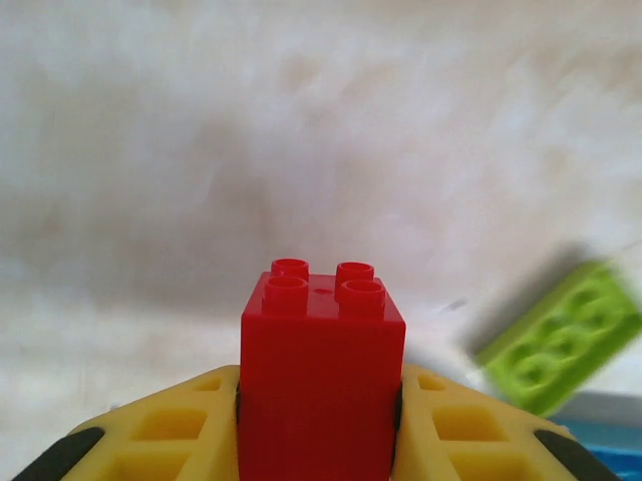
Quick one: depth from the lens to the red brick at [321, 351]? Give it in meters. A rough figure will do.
Somewhere near 0.08 meters.
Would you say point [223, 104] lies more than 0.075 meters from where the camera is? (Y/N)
Y.
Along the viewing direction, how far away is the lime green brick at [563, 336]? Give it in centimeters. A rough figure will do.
Roughly 15 centimeters.
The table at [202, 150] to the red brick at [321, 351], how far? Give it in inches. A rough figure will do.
Somewhere around 4 inches.
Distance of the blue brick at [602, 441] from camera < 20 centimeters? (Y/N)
Y.
